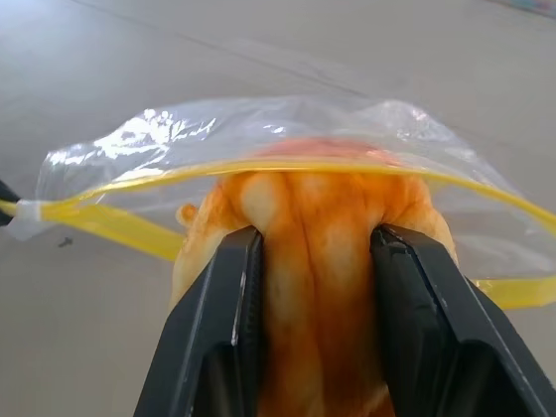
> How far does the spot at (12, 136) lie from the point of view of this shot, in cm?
around 31.5 cm
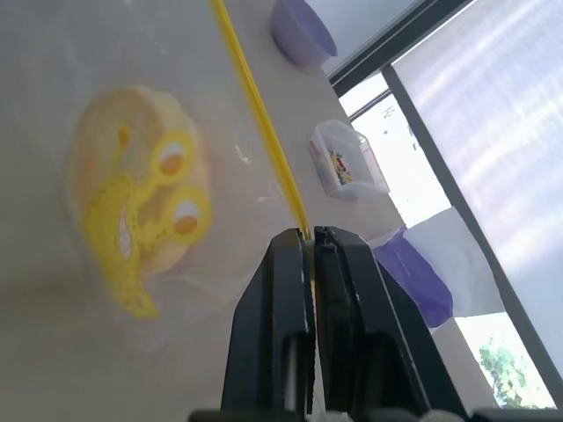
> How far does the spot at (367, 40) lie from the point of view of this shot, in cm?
around 81.2 cm
